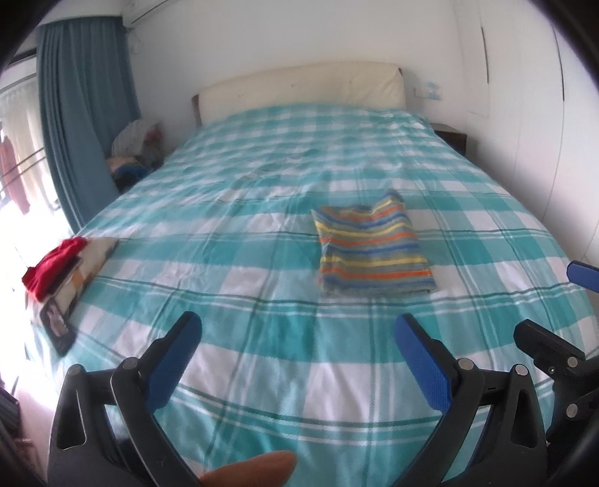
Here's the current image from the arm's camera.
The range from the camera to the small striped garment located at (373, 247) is 15.6 inches.
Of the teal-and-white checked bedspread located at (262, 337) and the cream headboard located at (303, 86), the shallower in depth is the teal-and-white checked bedspread.
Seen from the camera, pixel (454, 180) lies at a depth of 22.6 inches.
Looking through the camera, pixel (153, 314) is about 14.1 inches away.
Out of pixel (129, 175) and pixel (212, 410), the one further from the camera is pixel (129, 175).
